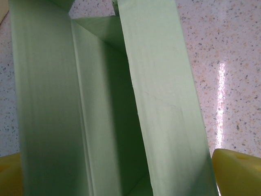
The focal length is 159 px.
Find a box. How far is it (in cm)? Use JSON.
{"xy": [163, 102], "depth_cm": 8.5}
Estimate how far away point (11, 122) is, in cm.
21.0
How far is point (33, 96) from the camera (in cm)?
7.5
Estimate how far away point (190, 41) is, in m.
0.201
